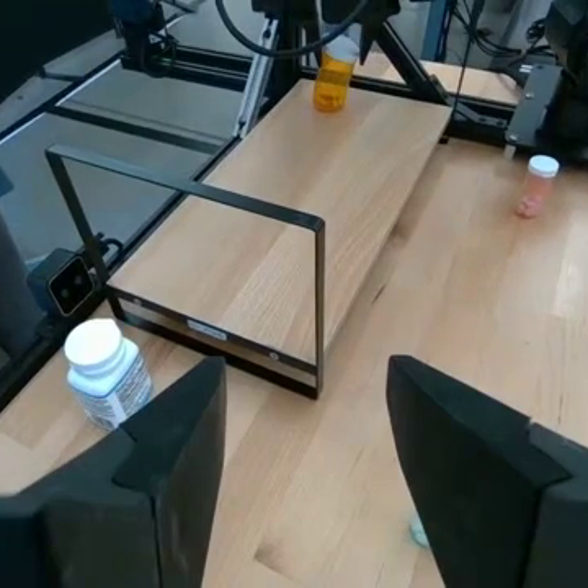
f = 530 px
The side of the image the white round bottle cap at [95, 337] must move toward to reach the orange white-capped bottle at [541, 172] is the right.
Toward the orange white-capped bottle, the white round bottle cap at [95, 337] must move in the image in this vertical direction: up.
